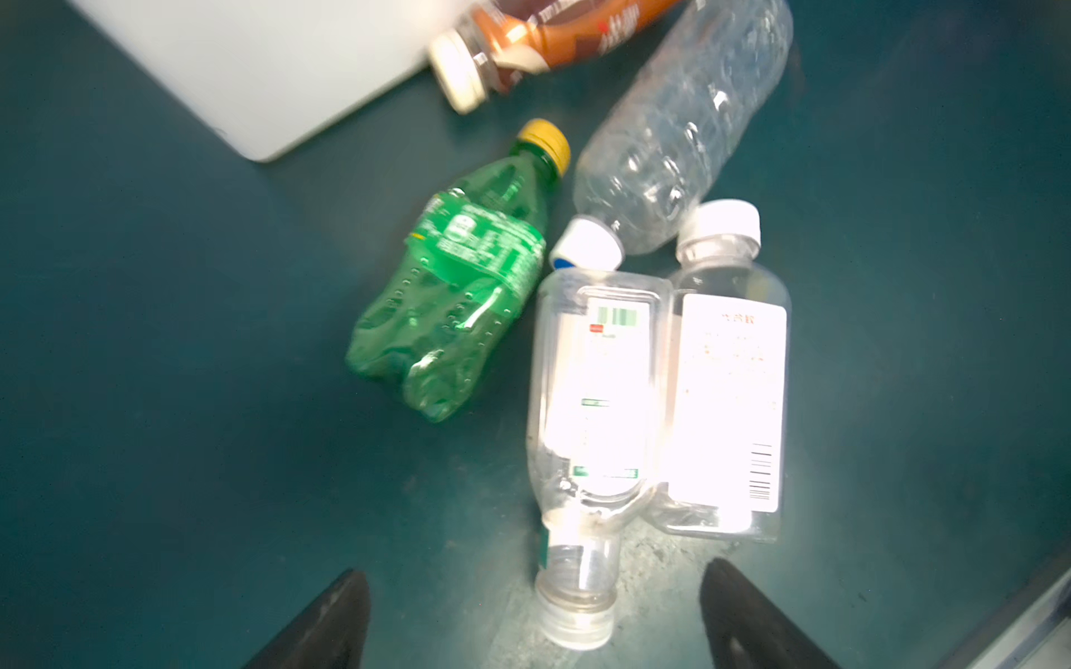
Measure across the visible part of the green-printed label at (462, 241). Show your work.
Physical size ~ 6.6 cm
Endpoints: (418, 224), (538, 273)
Size in pixels = sqrt((538 - 418)**2 + (273 - 224)**2) = 130 px
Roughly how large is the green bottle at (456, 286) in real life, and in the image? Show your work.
Physical size ~ 15.1 cm
Endpoints: (398, 385), (552, 124)
Size in pixels = sqrt((552 - 398)**2 + (385 - 124)**2) = 303 px
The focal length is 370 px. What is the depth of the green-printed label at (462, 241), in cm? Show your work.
Depth = focal length * physical size / size in pixels = 370 * 6.6 / 130 = 18.8 cm
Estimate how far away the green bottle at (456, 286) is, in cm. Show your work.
Depth = focal length * physical size / size in pixels = 370 * 15.1 / 303 = 18.4 cm
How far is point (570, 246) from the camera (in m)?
0.181
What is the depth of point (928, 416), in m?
0.233
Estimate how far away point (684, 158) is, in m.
0.172
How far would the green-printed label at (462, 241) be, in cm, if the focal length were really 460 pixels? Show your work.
Depth = focal length * physical size / size in pixels = 460 * 6.6 / 130 = 23.4 cm
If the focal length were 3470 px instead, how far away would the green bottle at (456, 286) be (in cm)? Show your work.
Depth = focal length * physical size / size in pixels = 3470 * 15.1 / 303 = 172.9 cm
